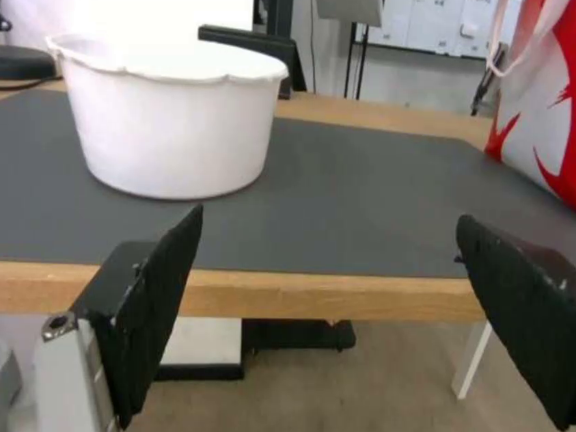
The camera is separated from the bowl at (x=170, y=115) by 285 mm.
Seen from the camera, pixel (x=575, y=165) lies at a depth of 393 mm.
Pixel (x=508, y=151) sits 519 mm from the camera.
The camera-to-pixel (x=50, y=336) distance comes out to 76 mm.
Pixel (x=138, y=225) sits 291 mm from the camera.
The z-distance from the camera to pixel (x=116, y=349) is 79 mm.
